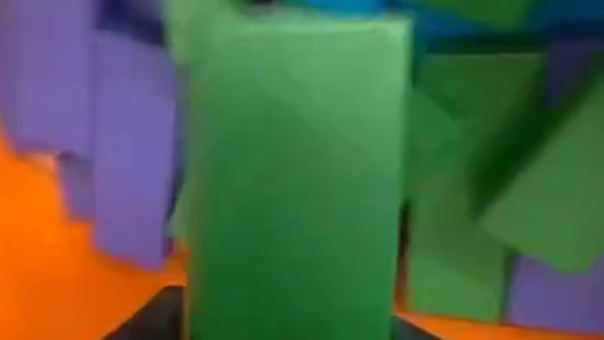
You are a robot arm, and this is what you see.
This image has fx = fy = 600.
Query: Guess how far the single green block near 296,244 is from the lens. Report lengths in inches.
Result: About 2.9in
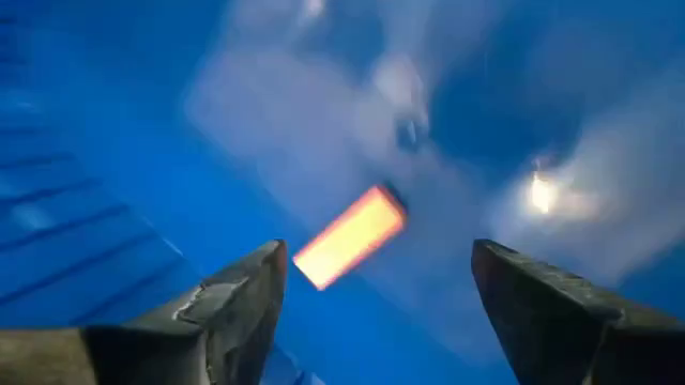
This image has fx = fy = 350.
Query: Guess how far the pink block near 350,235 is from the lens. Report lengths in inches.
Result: About 7.7in
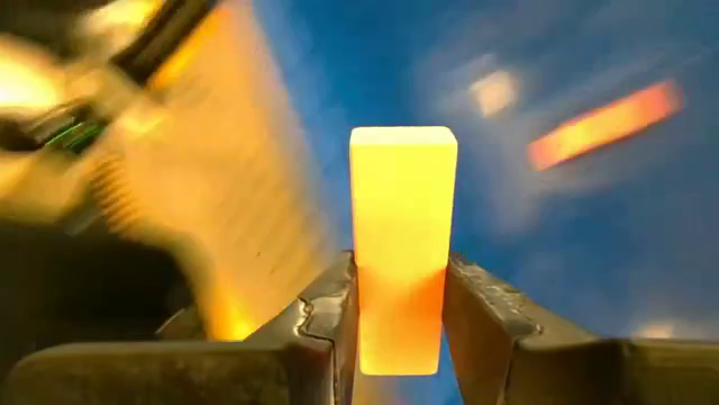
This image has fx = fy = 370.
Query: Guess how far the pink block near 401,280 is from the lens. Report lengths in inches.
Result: About 3.7in
